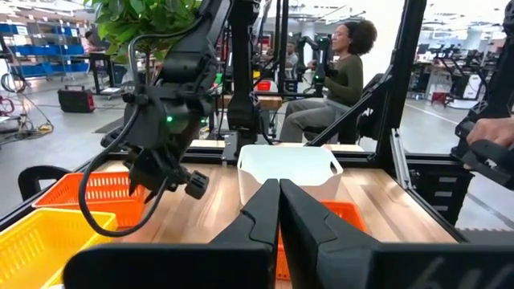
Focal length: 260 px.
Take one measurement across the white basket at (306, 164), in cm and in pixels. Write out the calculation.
True span ~ 19.4 cm
Edge pixels: (239, 175), (342, 169)
Span in pixels = sqrt((342 - 239)**2 + (175 - 169)**2) = 103 px
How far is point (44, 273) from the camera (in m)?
0.329
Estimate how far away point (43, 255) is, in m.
0.344
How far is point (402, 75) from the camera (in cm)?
60.4
